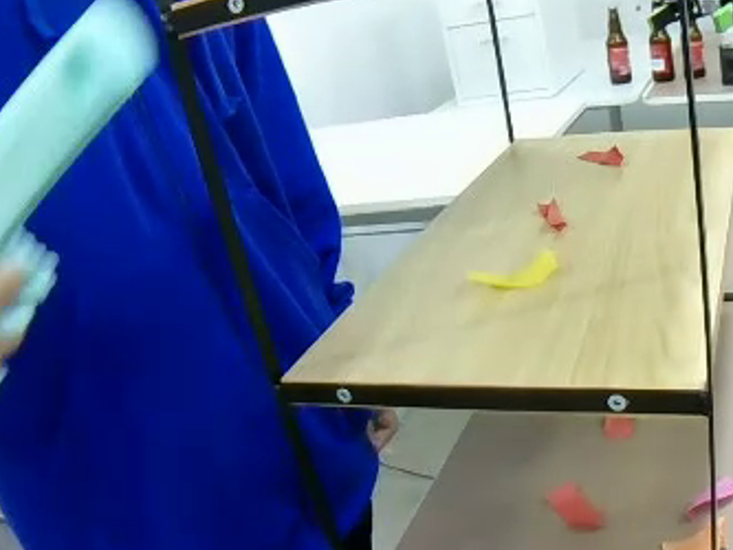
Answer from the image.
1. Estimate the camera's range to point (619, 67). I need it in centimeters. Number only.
224.7
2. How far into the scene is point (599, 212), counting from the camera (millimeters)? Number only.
490
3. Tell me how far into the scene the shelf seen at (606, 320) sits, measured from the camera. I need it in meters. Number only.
0.357
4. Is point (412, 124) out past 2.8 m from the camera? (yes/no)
no
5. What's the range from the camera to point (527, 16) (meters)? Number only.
2.098
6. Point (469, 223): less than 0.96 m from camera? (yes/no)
yes
